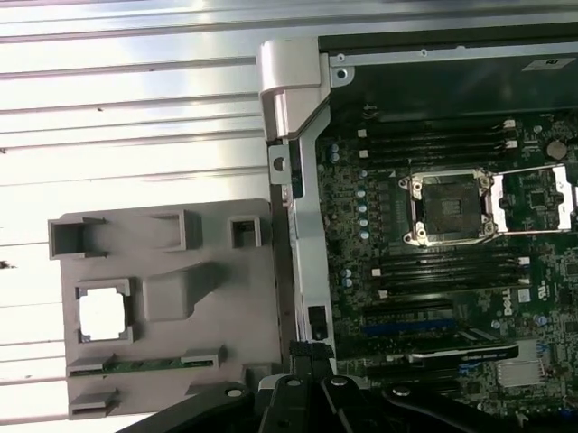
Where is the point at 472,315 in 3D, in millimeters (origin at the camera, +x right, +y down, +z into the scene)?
(186, 95, 358)

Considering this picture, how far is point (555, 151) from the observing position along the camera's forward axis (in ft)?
1.182

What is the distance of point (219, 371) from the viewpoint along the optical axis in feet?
1.185

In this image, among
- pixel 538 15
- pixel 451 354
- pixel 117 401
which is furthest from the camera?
pixel 538 15

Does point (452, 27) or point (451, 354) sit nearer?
point (451, 354)

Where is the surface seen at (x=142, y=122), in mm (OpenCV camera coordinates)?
(-155, -105, 376)

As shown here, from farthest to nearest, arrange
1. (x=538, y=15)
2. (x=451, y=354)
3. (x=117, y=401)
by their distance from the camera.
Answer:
(x=538, y=15), (x=117, y=401), (x=451, y=354)

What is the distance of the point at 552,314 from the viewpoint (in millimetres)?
360

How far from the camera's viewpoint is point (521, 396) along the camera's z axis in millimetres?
356

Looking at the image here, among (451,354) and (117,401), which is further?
(117,401)

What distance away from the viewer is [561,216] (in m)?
0.317

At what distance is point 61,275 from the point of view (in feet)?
1.186

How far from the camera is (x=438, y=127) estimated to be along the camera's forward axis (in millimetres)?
363

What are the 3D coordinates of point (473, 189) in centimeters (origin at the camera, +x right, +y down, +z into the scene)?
(18.7, -3.1, 35.9)

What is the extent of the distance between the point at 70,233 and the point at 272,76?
26.5 cm

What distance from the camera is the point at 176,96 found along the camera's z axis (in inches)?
14.87

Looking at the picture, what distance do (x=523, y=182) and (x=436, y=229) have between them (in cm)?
10.5

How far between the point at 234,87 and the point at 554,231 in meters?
0.365

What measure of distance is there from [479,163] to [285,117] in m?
0.247

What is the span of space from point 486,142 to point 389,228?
0.440ft

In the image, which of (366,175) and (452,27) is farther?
(452,27)

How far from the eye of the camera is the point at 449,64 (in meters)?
0.222

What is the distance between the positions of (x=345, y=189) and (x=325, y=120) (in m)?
0.142
